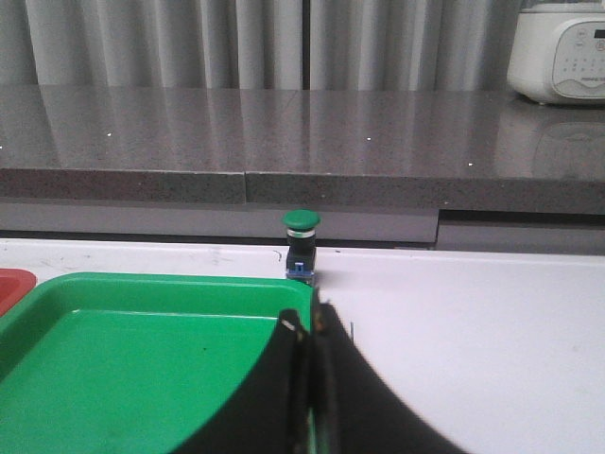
Q1. How far away from the viewer does pixel (493, 265) sit? Reply in plain English.
A1. Pixel (493, 265) is at a depth of 0.526 m.

Q2. how far away is pixel (29, 16) from the camera in this shot
Reply in plain English.
A2. Pixel (29, 16) sits 1.040 m from the camera.

Q3. Roughly how far is pixel (493, 265) from pixel (423, 75) in the actual scene? Reply in plain English.
A3. Pixel (493, 265) and pixel (423, 75) are 0.678 m apart.

Q4. Say which is more distant from the camera: pixel (423, 75) or pixel (279, 229). Reply in plain English.
A4. Between pixel (423, 75) and pixel (279, 229), the object deeper in the scene is pixel (423, 75).

Q5. Tell me the distance between pixel (432, 406) and pixel (29, 16). Reply in plain English.
A5. The actual distance between pixel (432, 406) and pixel (29, 16) is close to 1.145 m.

Q6. Which sits closer to the camera, pixel (544, 176) or pixel (435, 81), in this frame? Reply in plain English.
A6. Comparing how far pixel (544, 176) and pixel (435, 81) are from the camera, the nearer is pixel (544, 176).

Q7. What depth does the camera see pixel (432, 406) at? Reply in plain English.
A7. Pixel (432, 406) is at a depth of 0.339 m.

